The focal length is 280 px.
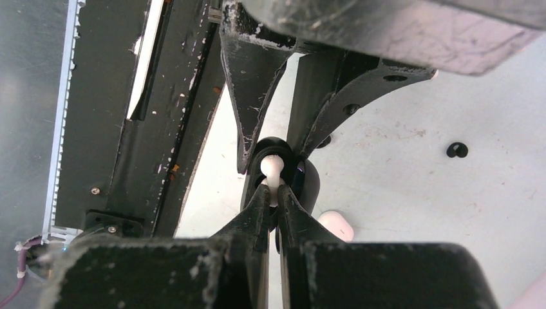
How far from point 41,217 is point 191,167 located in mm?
200

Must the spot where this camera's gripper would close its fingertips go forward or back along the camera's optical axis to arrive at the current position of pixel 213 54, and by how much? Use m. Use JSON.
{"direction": "forward", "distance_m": 0.156}

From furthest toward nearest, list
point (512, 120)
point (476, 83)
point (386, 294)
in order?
point (512, 120) > point (476, 83) > point (386, 294)

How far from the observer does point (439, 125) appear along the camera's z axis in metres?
0.375

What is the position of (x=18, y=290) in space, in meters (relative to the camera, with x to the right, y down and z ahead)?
(-0.361, 0.191, 0.388)

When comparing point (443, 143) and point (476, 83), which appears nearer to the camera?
point (476, 83)

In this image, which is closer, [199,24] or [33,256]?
[199,24]

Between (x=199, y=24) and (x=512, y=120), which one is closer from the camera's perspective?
(x=199, y=24)

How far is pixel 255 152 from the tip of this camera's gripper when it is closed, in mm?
23

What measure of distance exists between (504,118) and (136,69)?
1.574 ft

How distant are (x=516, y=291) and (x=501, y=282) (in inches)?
2.27

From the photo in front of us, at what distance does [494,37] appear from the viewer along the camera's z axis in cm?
3.9

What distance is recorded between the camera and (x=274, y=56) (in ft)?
0.293

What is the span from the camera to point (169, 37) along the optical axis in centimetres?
28.7

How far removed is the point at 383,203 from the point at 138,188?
13.68 inches

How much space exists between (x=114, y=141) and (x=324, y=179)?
0.270 metres

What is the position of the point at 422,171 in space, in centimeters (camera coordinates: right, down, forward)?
(21.5, 2.4, 40.5)

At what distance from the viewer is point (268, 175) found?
146 millimetres

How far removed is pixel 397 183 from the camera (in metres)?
0.408

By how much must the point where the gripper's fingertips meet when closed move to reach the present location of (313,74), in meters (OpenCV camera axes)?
(0.020, -0.060, -0.005)

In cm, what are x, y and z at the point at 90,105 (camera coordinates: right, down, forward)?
(-20.3, -5.5, 30.2)

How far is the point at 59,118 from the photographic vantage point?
0.998 ft

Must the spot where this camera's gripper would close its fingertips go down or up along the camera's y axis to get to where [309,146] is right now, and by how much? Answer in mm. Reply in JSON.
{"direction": "up", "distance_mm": 22}

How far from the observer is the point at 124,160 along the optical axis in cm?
33.6

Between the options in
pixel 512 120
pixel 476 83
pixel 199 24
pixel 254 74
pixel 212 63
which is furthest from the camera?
pixel 512 120

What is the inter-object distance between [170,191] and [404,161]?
0.331 m

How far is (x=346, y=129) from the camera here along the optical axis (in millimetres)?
360
